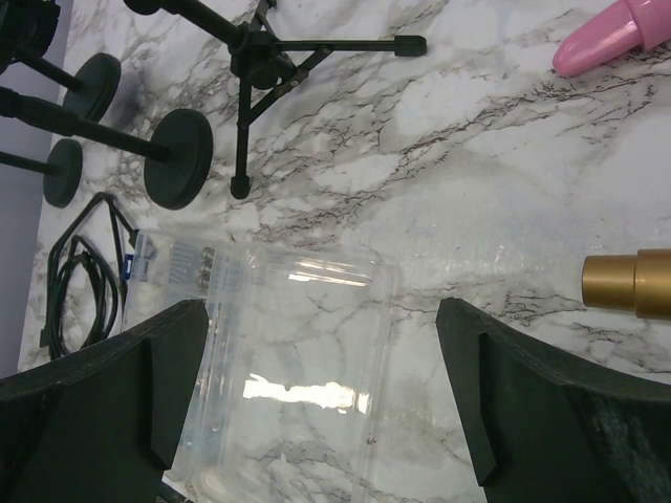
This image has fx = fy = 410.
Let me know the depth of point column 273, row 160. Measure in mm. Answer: 360 mm
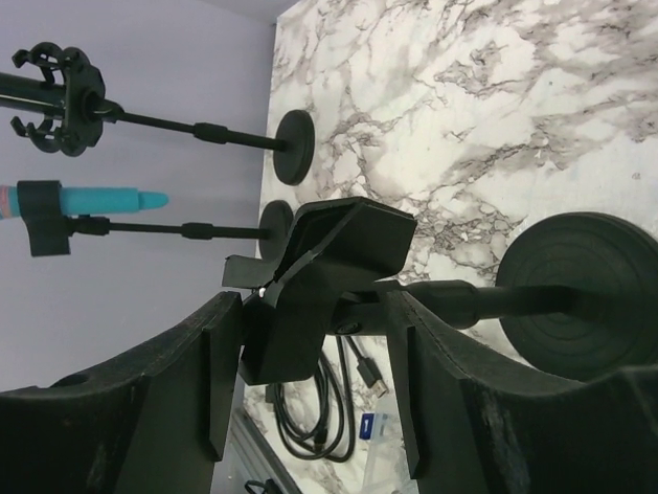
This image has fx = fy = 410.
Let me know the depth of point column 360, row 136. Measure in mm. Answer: 475 mm
